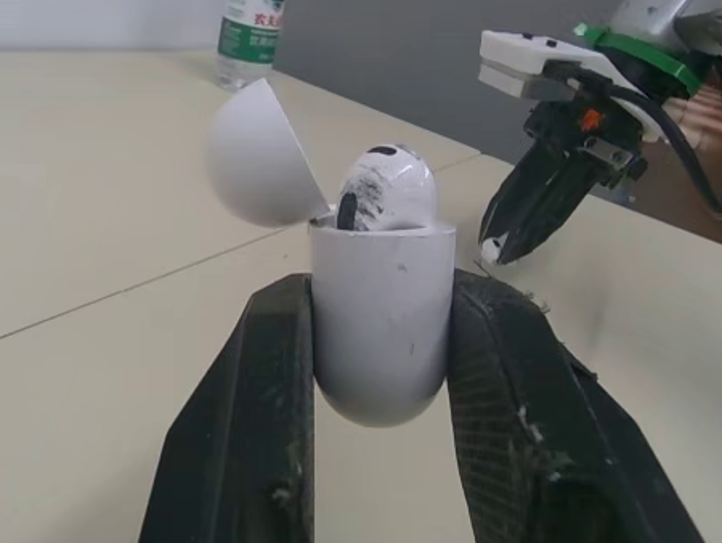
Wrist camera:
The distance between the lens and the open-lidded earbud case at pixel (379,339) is 3.3 inches.
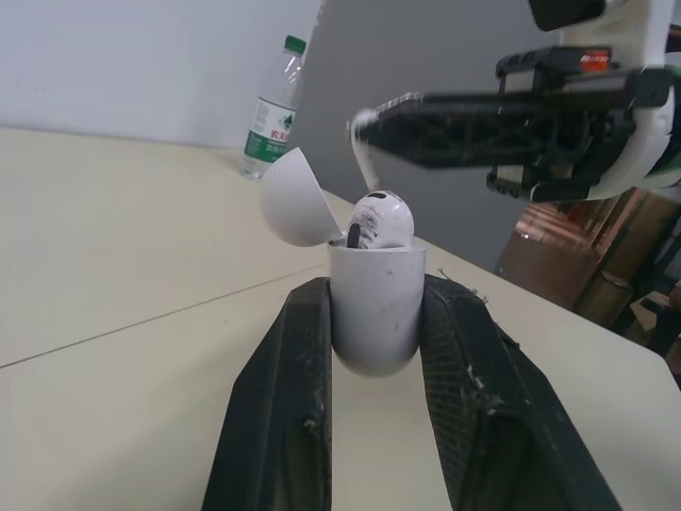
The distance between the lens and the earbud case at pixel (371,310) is 3.3 inches.
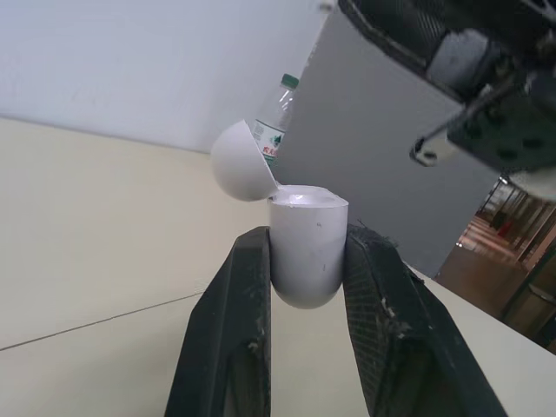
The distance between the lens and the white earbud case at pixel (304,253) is 3.3 inches.
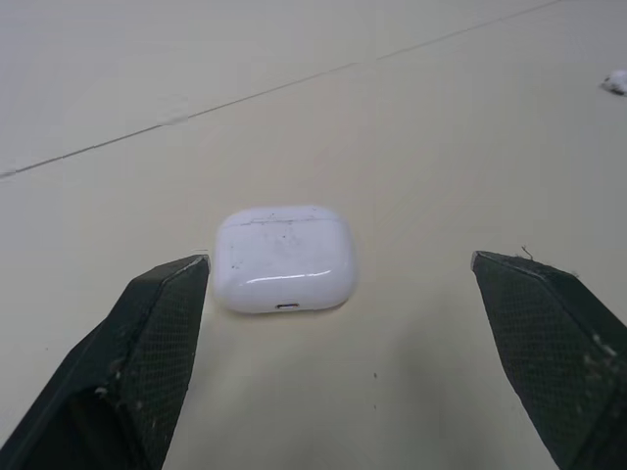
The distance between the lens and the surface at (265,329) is 5.6 inches.
